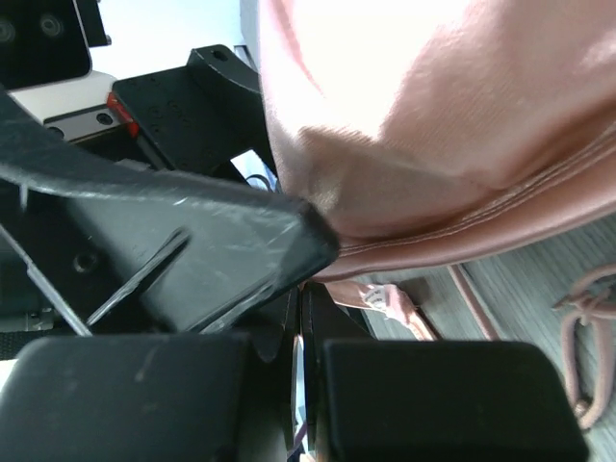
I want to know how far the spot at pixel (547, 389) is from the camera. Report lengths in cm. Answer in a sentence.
In camera coordinates, the spot at pixel (547, 389) has a depth of 3.2 cm.
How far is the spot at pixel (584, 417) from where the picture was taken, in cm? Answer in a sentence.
In camera coordinates, the spot at pixel (584, 417) has a depth of 11.5 cm.
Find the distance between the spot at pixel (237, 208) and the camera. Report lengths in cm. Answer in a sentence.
Measured from the camera, the spot at pixel (237, 208) is 7.6 cm away.
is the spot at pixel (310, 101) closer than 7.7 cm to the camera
no
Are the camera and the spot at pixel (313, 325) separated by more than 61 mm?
yes
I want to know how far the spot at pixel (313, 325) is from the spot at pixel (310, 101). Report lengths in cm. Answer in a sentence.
Measured point to point, the spot at pixel (313, 325) and the spot at pixel (310, 101) are 6.0 cm apart.
